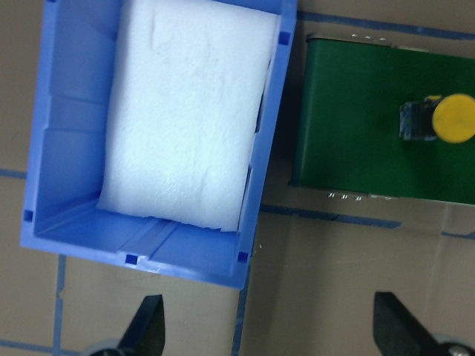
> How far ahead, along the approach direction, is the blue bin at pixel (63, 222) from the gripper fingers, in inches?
7.1 inches
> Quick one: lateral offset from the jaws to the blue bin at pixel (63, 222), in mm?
189 millimeters to the left
